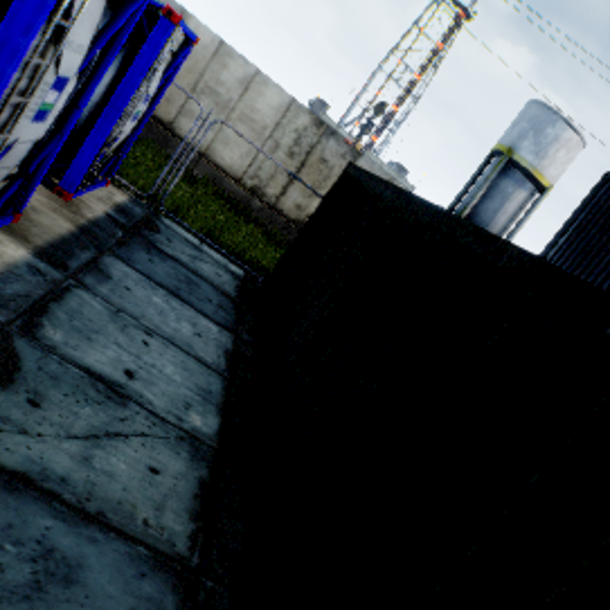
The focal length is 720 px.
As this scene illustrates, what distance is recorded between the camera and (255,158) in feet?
74.3

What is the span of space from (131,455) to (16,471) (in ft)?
3.78

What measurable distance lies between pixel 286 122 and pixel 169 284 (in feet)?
41.9

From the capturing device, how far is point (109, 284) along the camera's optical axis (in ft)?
29.8

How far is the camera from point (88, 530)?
455 centimetres

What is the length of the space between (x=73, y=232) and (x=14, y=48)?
4.36m

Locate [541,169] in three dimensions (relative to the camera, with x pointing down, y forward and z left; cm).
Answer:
(-727, 4041, -1323)

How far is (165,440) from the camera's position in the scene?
20.7 ft

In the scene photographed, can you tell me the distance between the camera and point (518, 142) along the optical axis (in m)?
40.6

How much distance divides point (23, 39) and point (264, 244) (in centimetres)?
1271

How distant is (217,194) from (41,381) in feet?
51.2

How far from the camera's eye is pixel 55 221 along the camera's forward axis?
32.7ft

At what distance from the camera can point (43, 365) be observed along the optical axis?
6.18m

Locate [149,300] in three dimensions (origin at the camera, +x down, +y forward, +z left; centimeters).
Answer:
(1, 953, 193)

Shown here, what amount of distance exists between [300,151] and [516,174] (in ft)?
72.2

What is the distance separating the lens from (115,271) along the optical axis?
9726 mm

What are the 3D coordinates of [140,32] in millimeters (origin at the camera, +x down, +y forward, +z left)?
(-3663, 11019, 2204)

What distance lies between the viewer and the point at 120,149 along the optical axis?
13.1m

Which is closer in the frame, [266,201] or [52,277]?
[52,277]
